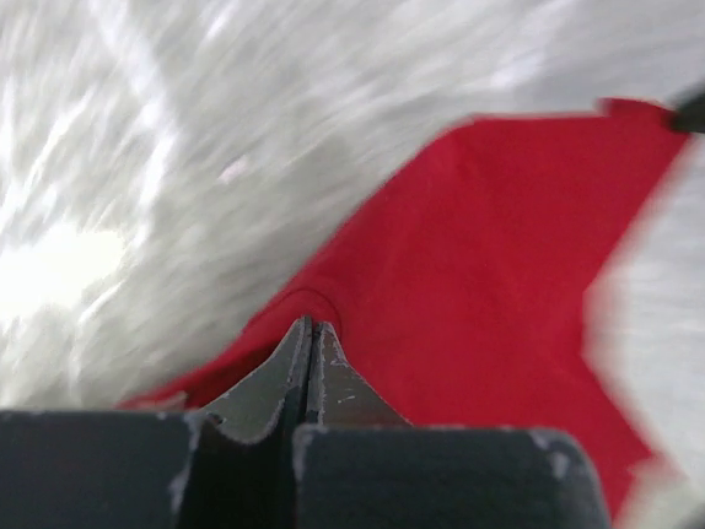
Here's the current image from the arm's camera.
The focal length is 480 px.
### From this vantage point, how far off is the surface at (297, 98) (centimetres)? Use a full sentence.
From the viewpoint of this photo, the surface at (297, 98) is 30.5 cm away.

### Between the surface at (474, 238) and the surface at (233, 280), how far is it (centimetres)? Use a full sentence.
The direct distance between the surface at (233, 280) and the surface at (474, 238) works out to 17.1 cm.

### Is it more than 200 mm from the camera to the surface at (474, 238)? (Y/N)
Y

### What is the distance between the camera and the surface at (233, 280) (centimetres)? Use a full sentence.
From the lens, the surface at (233, 280) is about 28.9 cm away.

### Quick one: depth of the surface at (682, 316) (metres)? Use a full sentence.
In camera coordinates, the surface at (682, 316) has a depth of 0.438 m.

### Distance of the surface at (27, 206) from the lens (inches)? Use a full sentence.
The camera is separated from the surface at (27, 206) by 9.8 in.

